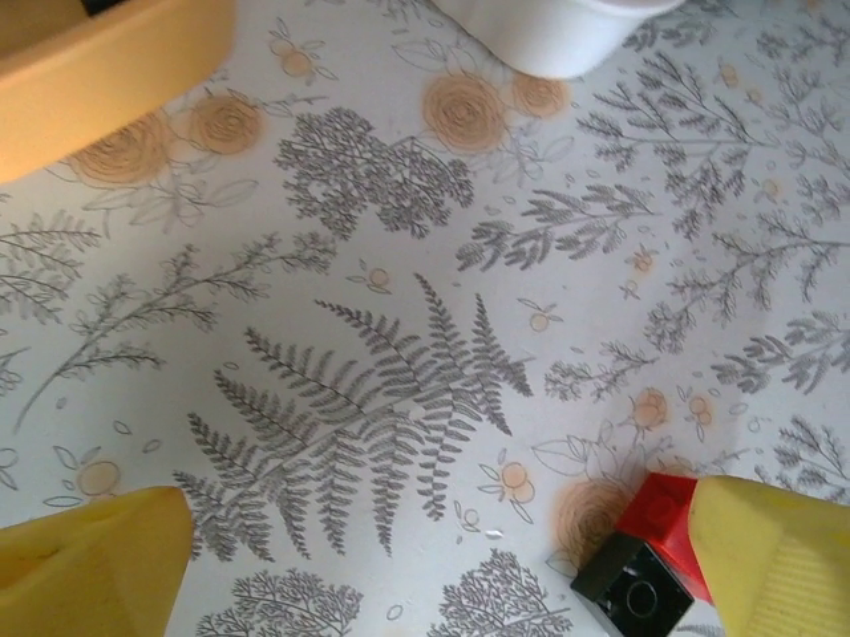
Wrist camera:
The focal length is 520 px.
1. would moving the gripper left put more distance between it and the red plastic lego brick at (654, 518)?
Yes
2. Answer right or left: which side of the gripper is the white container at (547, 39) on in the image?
Right
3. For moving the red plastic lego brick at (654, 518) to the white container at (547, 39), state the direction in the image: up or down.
Up
